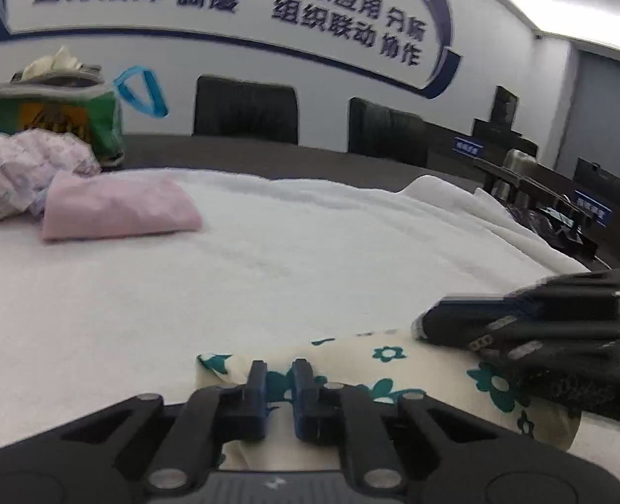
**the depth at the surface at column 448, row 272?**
408 mm.

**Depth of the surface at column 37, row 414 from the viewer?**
129 mm.

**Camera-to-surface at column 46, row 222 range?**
263 mm.

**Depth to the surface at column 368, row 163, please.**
1016 mm.

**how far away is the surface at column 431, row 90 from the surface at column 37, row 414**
3480 mm.

